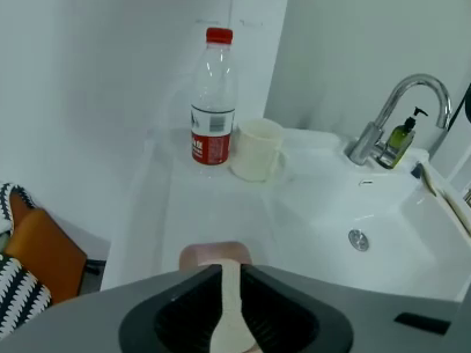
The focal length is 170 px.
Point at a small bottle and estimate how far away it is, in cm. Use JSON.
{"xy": [215, 81], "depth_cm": 21.1}
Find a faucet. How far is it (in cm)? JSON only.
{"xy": [369, 145], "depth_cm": 36.6}
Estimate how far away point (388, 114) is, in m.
0.312
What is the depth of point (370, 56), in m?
0.432
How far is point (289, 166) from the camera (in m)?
0.360
